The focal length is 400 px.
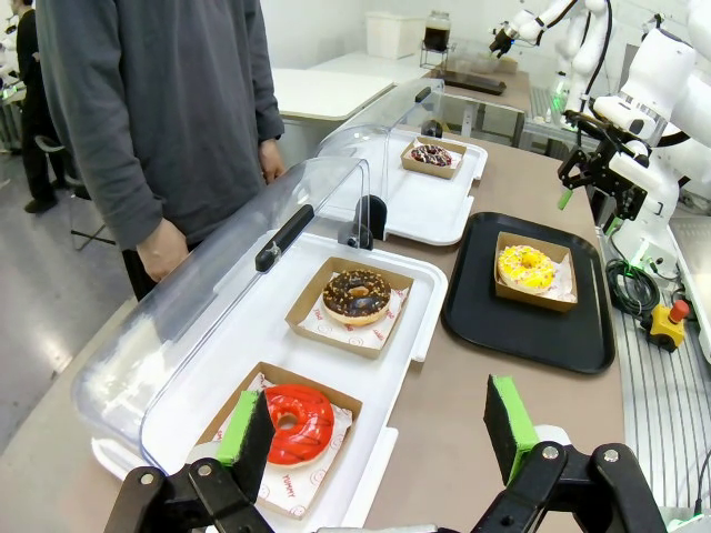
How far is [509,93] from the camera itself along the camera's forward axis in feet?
5.64

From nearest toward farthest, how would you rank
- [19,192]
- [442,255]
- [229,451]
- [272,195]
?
1. [229,451]
2. [272,195]
3. [442,255]
4. [19,192]

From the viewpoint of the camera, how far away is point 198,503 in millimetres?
85

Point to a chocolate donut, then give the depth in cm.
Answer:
[356,295], 54.6 cm

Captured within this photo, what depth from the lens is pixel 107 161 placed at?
0.48 metres

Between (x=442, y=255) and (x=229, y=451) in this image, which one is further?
(x=442, y=255)

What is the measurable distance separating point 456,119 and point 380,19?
0.84m

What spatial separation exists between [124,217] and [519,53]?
2972 millimetres

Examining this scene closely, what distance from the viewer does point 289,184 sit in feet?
1.52

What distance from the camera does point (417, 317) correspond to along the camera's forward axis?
0.55 m

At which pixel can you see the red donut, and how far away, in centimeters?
[291,422], 39.5 centimeters

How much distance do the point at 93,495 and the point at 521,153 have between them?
117.5 cm

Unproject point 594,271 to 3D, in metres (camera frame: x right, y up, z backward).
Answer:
(0.435, 0.002, -0.642)

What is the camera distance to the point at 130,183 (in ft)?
1.71

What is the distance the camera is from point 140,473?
0.09 meters

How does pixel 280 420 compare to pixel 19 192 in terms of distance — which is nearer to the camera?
pixel 280 420

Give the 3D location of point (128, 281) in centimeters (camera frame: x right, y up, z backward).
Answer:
(-114.1, -4.5, -180.8)

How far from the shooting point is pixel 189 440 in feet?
1.30

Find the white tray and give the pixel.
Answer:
(389, 360)

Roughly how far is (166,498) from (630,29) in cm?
333.5
